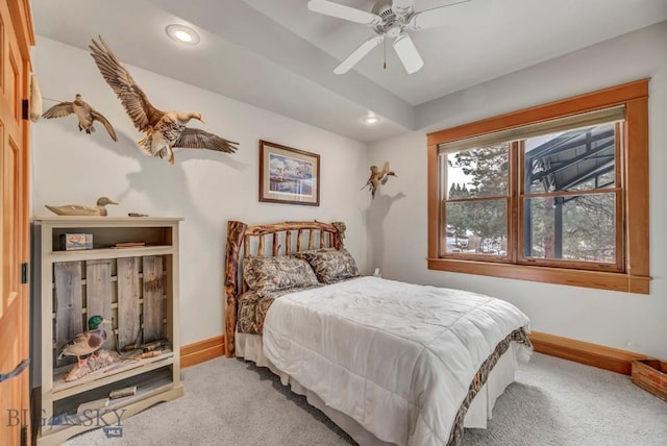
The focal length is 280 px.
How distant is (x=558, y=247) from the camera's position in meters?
2.74

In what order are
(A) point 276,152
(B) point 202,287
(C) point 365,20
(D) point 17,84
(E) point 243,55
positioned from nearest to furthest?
(D) point 17,84 → (C) point 365,20 → (E) point 243,55 → (B) point 202,287 → (A) point 276,152

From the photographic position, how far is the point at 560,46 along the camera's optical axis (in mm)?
2463

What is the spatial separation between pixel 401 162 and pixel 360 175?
0.65 metres

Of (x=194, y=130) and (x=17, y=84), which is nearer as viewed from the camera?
(x=17, y=84)

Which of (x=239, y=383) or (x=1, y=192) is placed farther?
(x=239, y=383)

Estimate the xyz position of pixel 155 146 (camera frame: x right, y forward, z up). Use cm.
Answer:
(-130, 203, 56)

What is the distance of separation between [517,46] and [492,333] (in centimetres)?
247

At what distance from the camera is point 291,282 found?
267 cm

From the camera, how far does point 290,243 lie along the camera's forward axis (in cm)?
323

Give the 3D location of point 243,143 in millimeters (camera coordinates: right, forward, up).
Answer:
(-921, 2832, 815)

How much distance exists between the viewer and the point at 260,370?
240cm

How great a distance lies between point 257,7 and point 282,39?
0.27m

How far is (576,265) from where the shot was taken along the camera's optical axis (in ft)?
8.59

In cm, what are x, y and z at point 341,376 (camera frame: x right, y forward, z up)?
(5, 164, -91)

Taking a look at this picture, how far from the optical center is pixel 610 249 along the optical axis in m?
2.47

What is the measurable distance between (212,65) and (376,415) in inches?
104

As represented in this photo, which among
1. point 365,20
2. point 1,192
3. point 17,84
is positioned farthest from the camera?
point 365,20

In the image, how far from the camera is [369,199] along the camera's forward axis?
4215mm

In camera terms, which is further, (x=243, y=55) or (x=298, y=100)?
(x=298, y=100)

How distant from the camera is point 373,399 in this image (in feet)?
4.78

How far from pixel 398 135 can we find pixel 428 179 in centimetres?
80

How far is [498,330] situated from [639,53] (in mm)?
2575
